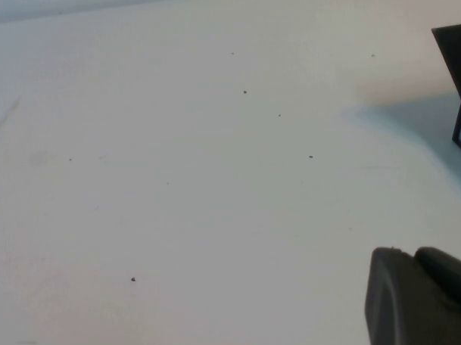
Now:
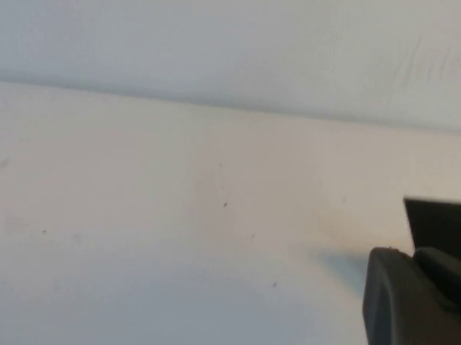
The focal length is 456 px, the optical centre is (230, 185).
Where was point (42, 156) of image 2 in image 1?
[46, 89]
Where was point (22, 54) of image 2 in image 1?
out of view
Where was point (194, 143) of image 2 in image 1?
[198, 40]
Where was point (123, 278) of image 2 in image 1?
[151, 192]
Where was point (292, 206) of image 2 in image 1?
[313, 85]
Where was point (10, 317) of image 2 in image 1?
[51, 248]
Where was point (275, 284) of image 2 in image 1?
[305, 168]
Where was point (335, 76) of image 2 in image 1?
out of view
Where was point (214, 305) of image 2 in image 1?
[246, 200]
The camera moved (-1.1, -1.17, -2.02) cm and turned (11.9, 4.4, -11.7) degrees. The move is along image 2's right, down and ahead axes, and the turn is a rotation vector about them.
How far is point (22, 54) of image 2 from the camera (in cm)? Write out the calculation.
Same point in image 1: out of view, so can't triangulate
Estimated depth ≈ 67.9 cm
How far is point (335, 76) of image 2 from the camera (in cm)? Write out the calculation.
Same point in image 1: out of view, so can't triangulate
Estimated depth ≈ 68.4 cm
